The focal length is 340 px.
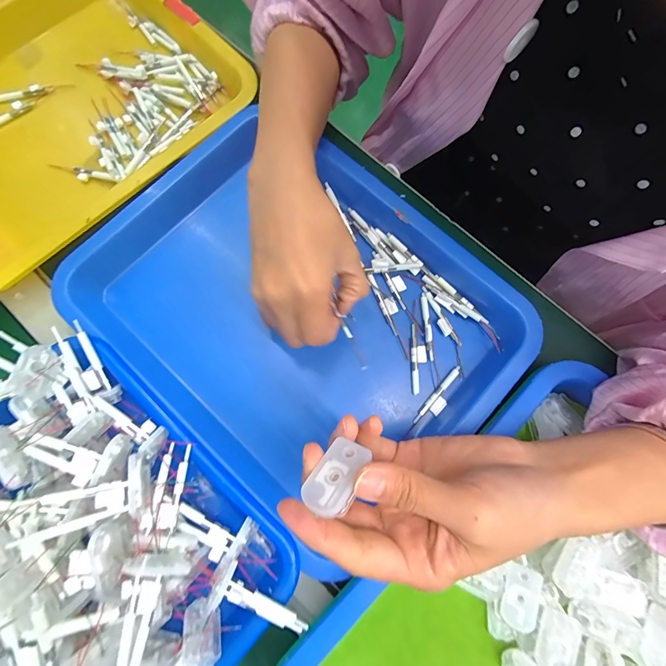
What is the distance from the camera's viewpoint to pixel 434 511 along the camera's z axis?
0.148 metres

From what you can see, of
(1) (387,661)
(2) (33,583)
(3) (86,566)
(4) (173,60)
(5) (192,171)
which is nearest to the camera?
(2) (33,583)

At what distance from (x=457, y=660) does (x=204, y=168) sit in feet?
1.415

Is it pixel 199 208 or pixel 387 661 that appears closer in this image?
pixel 387 661

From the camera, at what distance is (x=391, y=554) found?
0.154 m

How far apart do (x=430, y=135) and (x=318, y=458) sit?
0.254 m

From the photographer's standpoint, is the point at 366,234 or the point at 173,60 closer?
the point at 366,234

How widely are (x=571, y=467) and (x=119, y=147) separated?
44.2 centimetres

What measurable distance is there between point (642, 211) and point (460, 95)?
0.137 meters

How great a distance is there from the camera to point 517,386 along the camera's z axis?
26.0cm

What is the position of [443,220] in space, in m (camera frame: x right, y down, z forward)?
(0.105, -0.106, 0.323)

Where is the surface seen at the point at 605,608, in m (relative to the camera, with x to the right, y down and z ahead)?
(0.178, 0.180, 0.223)

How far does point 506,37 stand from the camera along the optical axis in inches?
7.23

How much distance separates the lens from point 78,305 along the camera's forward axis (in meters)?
0.282

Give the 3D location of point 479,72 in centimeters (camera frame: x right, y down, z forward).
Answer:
(8.9, -15.9, 20.9)

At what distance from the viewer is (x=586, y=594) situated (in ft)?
0.739

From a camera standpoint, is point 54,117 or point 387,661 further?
point 54,117

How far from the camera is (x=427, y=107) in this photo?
25.4cm

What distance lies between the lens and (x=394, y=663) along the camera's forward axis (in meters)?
0.239

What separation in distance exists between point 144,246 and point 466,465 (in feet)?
1.013

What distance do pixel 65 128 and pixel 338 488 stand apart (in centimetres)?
44.1

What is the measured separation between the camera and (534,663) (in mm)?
222

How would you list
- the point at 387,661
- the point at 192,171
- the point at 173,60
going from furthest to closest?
1. the point at 173,60
2. the point at 192,171
3. the point at 387,661
